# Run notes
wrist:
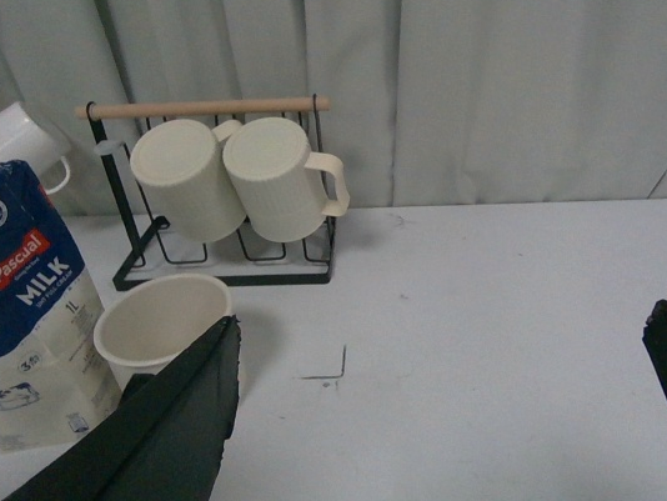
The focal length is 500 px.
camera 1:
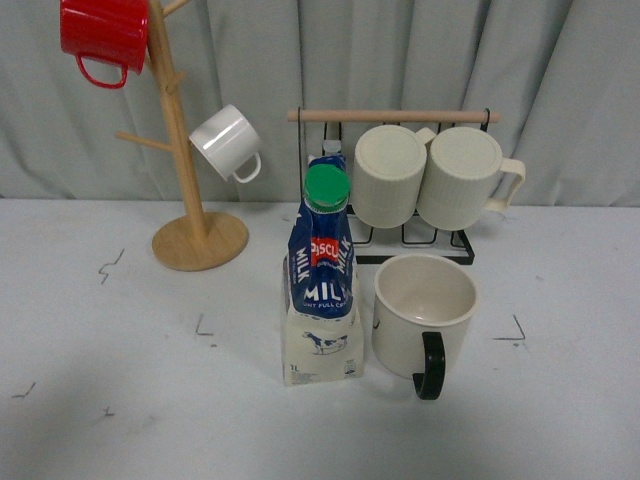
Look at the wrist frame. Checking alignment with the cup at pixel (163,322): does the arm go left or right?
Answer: Left, no doubt.
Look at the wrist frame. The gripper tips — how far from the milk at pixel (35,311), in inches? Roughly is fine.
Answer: I'd put it at 12 inches.
